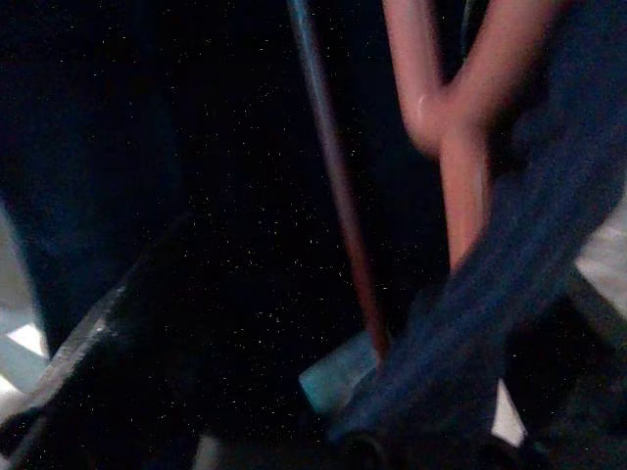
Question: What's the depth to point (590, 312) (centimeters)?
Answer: ~6.1cm

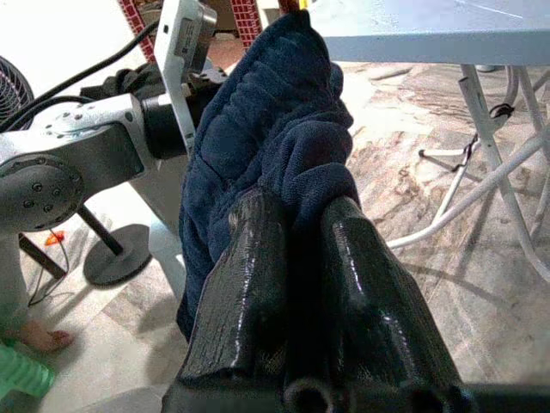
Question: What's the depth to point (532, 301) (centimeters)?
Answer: ~84.0cm

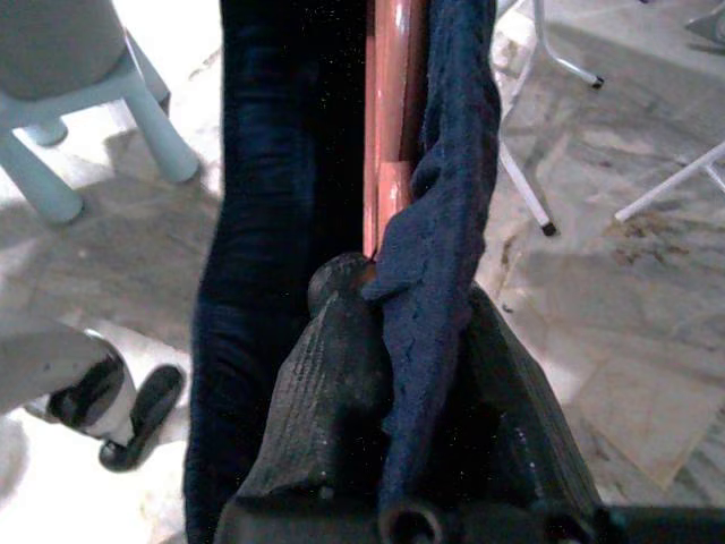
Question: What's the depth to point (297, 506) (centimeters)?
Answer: ~5.8cm

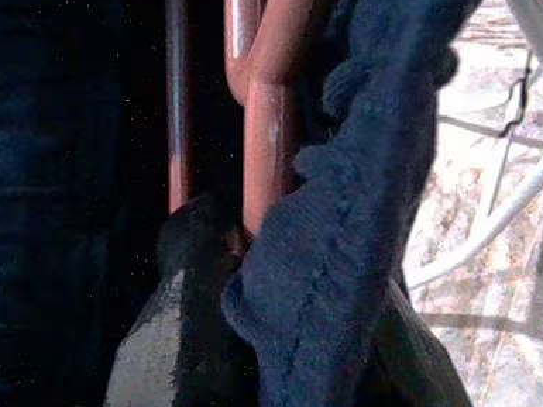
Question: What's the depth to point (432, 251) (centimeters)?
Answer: ~98.2cm

